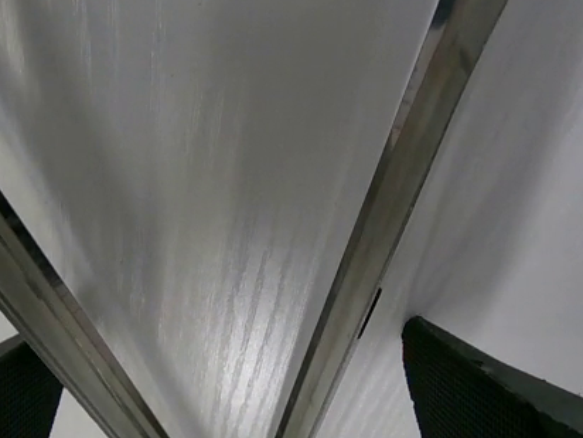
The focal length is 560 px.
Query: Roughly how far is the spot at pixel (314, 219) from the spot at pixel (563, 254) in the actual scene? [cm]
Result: 6.1 cm
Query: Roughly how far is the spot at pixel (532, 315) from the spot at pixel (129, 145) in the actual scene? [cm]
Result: 11.0 cm
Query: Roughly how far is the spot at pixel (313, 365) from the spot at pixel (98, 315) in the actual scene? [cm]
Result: 6.1 cm
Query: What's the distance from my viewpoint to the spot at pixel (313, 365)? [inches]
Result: 6.1 in
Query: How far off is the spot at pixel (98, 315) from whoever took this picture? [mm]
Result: 142 mm
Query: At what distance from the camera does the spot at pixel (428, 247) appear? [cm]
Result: 13.3 cm
